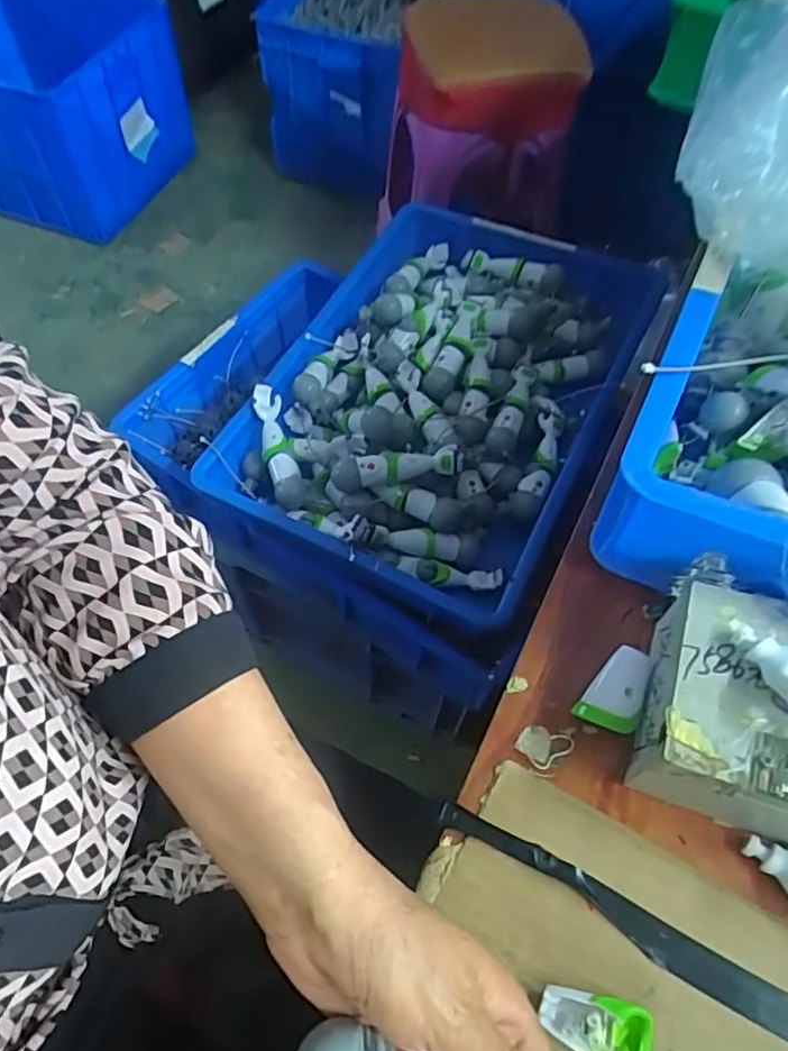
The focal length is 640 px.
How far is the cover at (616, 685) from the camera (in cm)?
32.5
